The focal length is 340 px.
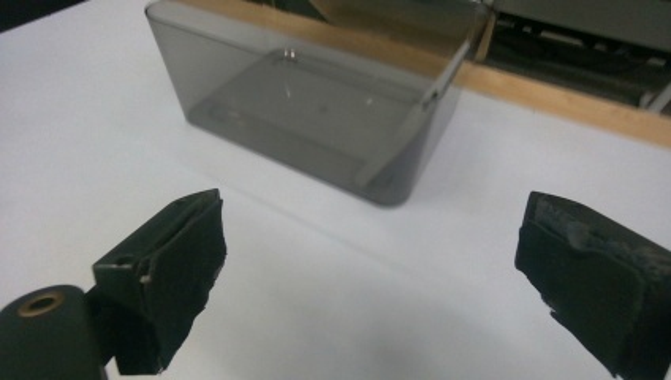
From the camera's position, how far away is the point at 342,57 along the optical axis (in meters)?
0.404

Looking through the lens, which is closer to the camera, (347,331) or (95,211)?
(347,331)

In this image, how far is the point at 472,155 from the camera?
11.92 inches

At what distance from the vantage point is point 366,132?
0.713ft

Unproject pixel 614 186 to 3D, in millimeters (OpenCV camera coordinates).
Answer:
(236, -4, 286)

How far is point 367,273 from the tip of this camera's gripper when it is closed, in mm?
125

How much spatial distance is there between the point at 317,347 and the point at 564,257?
0.157 meters

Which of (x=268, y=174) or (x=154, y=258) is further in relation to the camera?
(x=268, y=174)

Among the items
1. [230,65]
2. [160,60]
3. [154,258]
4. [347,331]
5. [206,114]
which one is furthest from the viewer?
[160,60]

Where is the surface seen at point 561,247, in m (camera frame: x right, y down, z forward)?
(0.050, 0.013, 0.075)

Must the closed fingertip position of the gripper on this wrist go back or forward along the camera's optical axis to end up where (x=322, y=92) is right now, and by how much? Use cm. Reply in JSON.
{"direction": "forward", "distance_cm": 9.9}

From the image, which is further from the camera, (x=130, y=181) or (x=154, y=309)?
(x=130, y=181)

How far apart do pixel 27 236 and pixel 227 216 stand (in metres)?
0.135

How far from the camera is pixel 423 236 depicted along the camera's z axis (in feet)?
0.811

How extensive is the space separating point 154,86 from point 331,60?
0.634 ft

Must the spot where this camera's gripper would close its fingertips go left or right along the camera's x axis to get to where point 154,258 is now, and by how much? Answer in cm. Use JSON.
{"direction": "left", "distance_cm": 4.1}

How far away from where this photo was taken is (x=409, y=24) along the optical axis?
0.326 m

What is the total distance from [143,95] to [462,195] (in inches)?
12.57

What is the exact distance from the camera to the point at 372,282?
224 mm

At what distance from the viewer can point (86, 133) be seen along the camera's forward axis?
0.305m

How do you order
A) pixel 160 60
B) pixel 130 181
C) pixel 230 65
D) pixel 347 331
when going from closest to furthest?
1. pixel 347 331
2. pixel 230 65
3. pixel 130 181
4. pixel 160 60

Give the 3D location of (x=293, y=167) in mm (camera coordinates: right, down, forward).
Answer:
(-33, -19, 283)

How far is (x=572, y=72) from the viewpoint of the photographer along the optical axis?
1.558 metres

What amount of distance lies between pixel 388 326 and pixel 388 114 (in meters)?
0.126

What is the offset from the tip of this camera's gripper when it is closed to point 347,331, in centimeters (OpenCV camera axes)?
(-0.1, 7.5, 9.1)

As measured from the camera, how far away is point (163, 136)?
30.5 cm

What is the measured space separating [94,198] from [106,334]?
0.800ft
